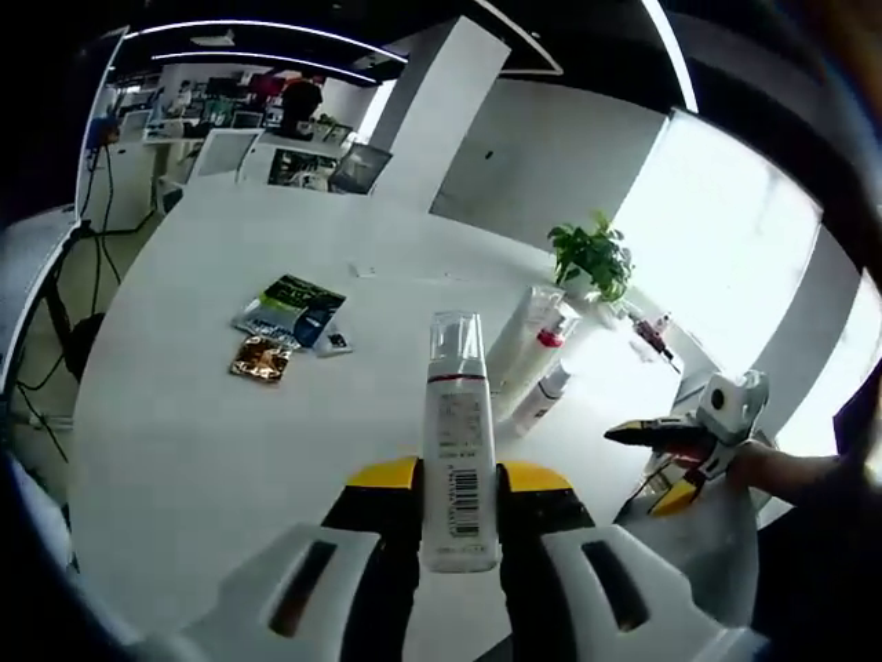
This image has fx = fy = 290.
I'm wondering whether the slim white cylindrical bottle is less wide than 1 centimetre. Answer yes or no.
no
